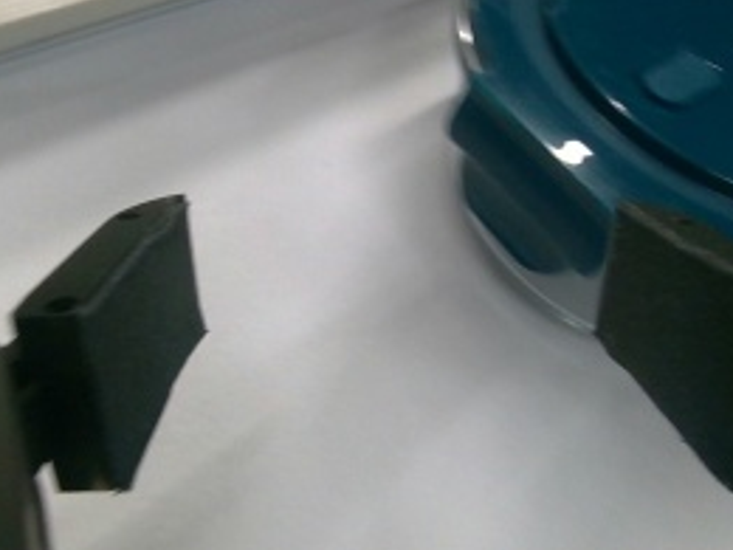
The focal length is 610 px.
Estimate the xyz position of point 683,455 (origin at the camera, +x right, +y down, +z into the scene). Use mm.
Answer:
(87, 49, 169)

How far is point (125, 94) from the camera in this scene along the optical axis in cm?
20.1

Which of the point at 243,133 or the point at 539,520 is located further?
the point at 243,133

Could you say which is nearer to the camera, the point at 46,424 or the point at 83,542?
the point at 46,424

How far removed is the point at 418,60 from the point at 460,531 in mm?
170

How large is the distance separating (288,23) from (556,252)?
152mm

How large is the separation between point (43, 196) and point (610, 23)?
0.161m

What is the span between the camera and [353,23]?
241mm

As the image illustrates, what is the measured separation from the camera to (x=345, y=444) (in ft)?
0.506

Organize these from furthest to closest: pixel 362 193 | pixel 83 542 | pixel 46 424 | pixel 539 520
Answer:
pixel 362 193
pixel 539 520
pixel 83 542
pixel 46 424

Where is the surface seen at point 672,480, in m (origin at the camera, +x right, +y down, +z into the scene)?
(0.081, 0.055, 0.165)

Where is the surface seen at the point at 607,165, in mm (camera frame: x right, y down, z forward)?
(50, -23, 127)

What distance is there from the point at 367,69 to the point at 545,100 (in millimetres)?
109

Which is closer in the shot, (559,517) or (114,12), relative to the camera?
(559,517)

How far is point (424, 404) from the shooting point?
163mm

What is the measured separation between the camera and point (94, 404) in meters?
0.075

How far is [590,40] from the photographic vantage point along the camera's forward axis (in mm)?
144

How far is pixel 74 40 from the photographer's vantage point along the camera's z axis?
0.208 m

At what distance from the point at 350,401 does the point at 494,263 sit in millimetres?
66

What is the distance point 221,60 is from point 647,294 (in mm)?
176

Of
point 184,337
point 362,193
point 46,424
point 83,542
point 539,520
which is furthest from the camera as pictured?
point 362,193

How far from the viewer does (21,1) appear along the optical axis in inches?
7.67

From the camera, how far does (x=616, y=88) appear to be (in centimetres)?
13.6
